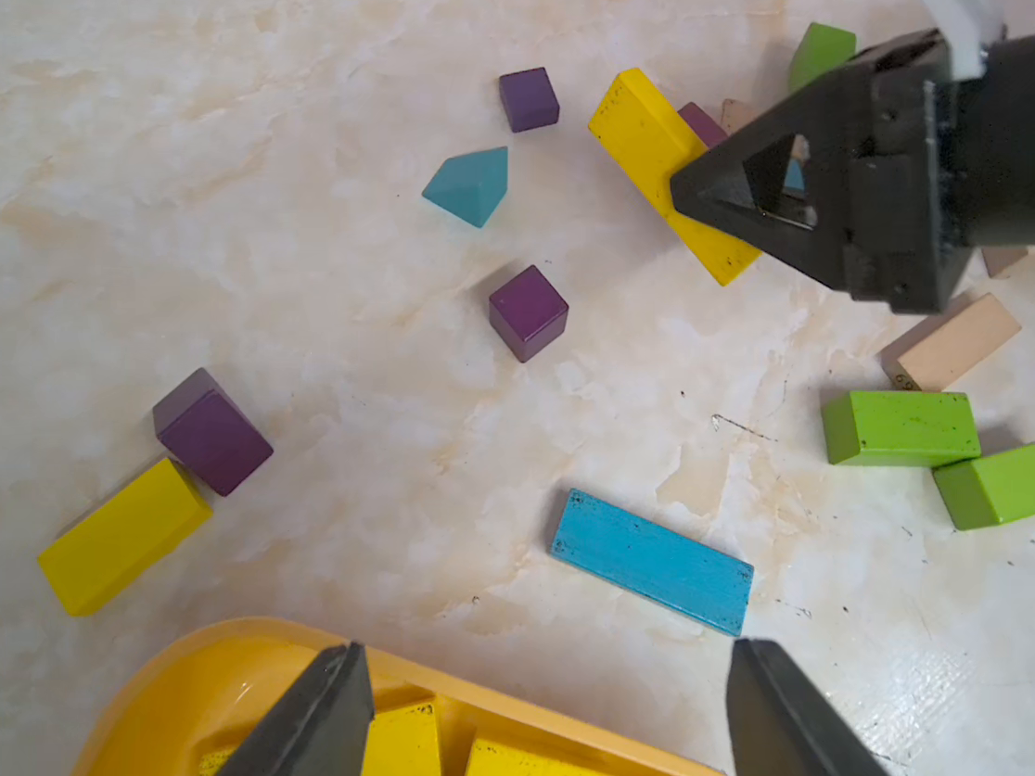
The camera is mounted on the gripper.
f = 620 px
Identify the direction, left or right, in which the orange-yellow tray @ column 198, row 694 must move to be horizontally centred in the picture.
right
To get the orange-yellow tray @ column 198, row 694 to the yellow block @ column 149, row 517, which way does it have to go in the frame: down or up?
up
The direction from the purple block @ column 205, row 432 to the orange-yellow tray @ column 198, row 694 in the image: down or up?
down
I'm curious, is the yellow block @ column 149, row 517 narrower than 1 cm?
No
